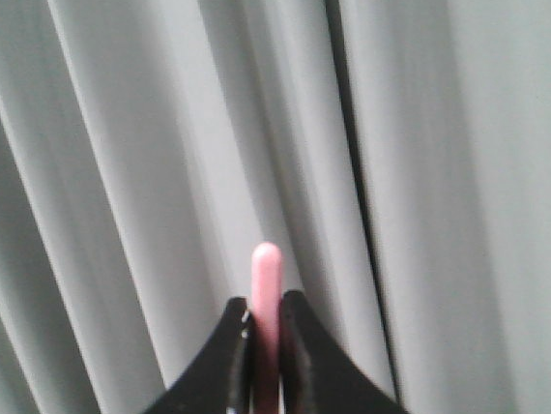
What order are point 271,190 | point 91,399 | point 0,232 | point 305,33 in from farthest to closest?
point 91,399 → point 0,232 → point 271,190 → point 305,33

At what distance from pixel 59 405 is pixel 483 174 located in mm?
532

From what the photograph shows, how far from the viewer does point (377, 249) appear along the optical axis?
1.605 feet

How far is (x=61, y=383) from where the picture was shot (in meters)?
0.559

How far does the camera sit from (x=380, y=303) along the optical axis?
0.507 m

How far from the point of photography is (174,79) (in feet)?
1.610

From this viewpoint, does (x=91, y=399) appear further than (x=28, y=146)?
Yes

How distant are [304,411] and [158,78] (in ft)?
1.548

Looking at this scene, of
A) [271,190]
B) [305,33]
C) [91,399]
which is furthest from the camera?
[91,399]

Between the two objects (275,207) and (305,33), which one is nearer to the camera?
(305,33)

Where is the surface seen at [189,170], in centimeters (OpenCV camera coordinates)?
(-9.4, -4.0, 52.2)

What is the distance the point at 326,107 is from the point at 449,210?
6.26 inches

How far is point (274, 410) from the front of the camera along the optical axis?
0.101 meters

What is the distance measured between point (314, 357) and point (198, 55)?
1.378 ft

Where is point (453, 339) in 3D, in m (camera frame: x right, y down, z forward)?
(0.182, 0.135, 0.498)

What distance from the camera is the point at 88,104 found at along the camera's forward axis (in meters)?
0.472

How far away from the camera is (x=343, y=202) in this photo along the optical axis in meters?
0.472

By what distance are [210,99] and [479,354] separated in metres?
0.381

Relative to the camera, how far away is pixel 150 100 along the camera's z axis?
49.8 cm

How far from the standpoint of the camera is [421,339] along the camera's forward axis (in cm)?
49.0

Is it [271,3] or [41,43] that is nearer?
[271,3]

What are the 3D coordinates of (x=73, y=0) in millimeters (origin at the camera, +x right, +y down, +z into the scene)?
(-196, -201, 459)

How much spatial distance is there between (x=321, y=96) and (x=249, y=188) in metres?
0.113
